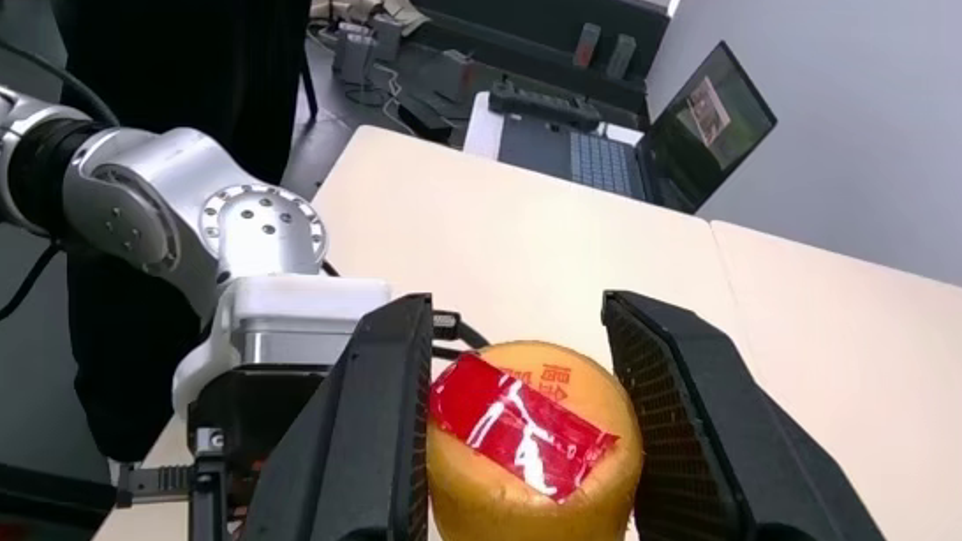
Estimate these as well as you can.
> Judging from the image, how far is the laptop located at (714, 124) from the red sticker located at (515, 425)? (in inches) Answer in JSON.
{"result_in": 39}
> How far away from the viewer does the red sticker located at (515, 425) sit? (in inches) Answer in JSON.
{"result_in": 3}
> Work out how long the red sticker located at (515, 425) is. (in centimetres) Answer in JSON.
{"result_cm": 2}
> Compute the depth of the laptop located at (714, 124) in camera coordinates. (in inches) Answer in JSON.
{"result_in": 39}
